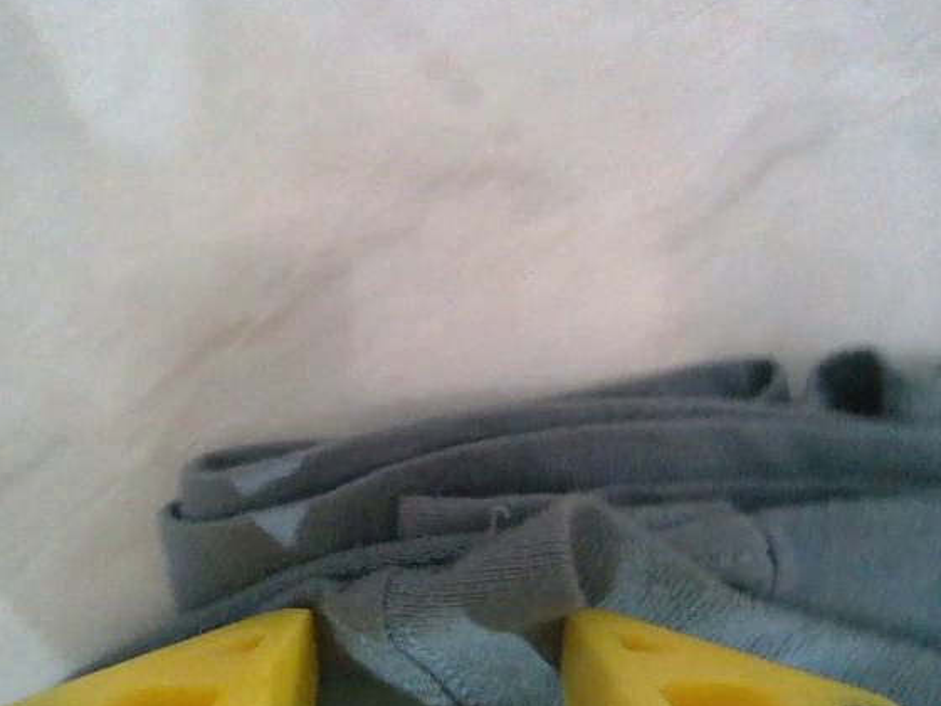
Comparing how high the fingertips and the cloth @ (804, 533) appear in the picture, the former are lower.
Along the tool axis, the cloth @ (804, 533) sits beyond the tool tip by 1.6cm.
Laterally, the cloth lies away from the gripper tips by 5.8cm right.
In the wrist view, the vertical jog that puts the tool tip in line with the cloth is 0.7cm up.
